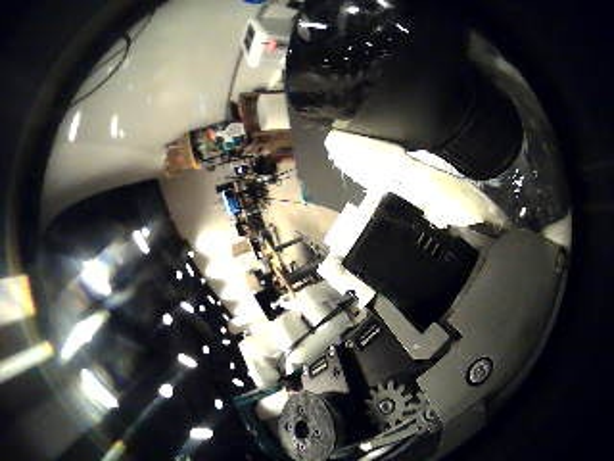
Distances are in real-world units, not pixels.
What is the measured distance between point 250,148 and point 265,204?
3230 mm

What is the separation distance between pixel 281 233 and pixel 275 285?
2184 mm

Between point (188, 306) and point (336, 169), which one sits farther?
point (188, 306)

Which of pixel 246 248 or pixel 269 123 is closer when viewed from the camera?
pixel 269 123

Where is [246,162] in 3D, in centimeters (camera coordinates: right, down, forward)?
(-186.9, -209.1, 427.0)

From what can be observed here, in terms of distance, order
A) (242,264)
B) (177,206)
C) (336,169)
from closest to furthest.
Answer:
(336,169)
(177,206)
(242,264)

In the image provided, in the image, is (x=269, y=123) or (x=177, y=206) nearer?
(x=269, y=123)

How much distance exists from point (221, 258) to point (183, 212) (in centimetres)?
251.0

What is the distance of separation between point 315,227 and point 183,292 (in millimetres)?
5049

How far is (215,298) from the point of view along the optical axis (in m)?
5.674

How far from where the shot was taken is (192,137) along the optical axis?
58.45 inches

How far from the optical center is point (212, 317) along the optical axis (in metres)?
4.601

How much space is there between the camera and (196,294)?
4449 mm

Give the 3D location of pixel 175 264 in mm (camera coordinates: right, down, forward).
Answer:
(-4597, 1326, 3989)

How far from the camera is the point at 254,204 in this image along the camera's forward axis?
15.159 ft

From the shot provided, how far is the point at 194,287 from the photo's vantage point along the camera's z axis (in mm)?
4581

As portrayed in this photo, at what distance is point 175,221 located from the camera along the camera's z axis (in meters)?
4.629

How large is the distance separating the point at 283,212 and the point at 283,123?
2.578m

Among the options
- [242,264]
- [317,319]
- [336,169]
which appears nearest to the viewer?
[317,319]

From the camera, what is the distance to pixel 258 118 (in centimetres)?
101.4

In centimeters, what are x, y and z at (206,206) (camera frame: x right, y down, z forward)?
(-384.4, -80.3, 499.5)

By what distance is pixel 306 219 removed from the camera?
2.600m

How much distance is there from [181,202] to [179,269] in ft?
8.425
